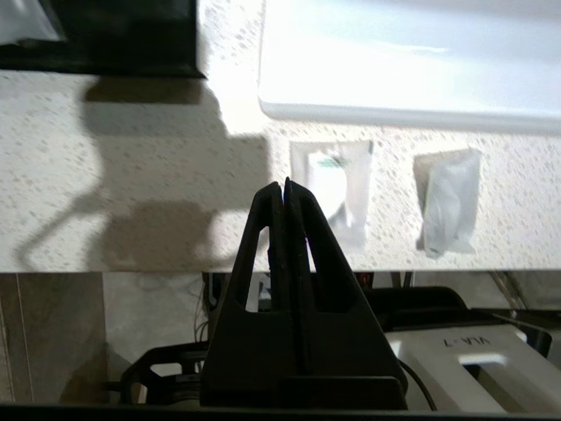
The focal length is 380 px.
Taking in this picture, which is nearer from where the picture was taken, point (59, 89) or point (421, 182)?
point (59, 89)

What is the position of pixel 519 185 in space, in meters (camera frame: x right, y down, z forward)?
(0.210, -0.022, 0.351)

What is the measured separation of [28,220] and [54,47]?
0.421 ft

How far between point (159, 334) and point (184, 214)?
1.101 meters

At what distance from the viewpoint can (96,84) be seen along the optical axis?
0.846ft

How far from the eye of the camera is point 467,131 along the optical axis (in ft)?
1.065

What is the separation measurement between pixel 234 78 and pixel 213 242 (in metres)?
0.128

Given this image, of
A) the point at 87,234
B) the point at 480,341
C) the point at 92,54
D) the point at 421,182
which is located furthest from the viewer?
the point at 480,341

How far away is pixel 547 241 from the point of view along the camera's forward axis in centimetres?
37.6

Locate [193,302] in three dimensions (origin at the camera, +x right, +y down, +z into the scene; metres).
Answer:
(-0.290, 0.306, 1.254)

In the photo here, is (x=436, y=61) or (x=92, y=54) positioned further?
(x=436, y=61)

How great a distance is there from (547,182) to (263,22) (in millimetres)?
286

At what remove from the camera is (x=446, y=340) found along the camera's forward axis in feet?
1.566

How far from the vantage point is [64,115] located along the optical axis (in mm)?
259

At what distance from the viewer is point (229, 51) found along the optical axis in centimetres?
26.9

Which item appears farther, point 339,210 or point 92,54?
point 339,210

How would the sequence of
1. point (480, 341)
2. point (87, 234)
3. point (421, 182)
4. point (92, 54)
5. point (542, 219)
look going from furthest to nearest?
point (480, 341) > point (542, 219) > point (421, 182) > point (87, 234) > point (92, 54)

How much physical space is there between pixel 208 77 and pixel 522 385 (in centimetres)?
45.3

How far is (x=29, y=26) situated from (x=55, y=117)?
58mm

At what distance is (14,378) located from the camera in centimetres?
58.5

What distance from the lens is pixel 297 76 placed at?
285mm

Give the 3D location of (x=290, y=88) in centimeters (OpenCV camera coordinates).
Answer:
(0.7, -9.1, 28.6)

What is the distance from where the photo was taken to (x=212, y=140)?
28.5 centimetres
